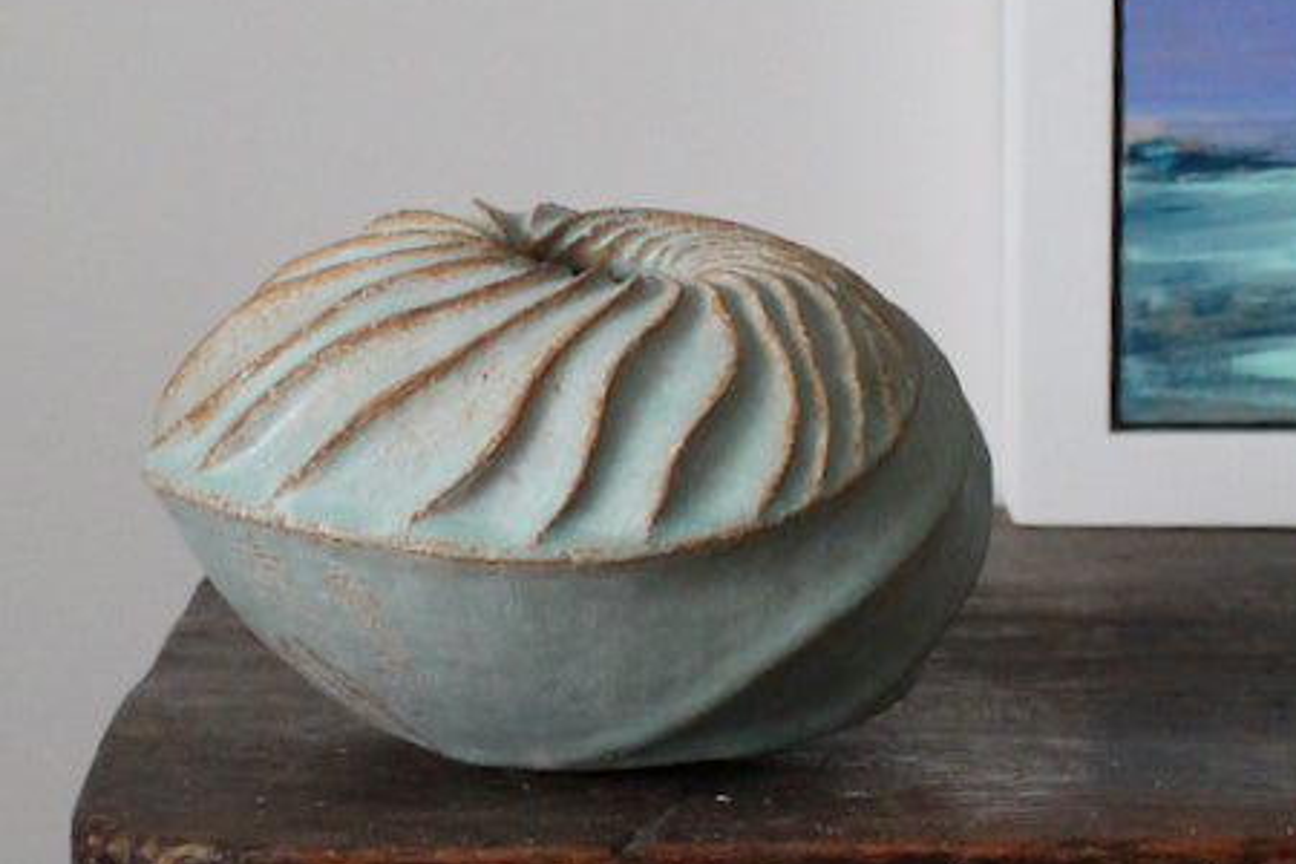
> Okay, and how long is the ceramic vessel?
Approximately 7.3 inches.
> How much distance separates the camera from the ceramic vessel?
Approximately 31.1 inches.
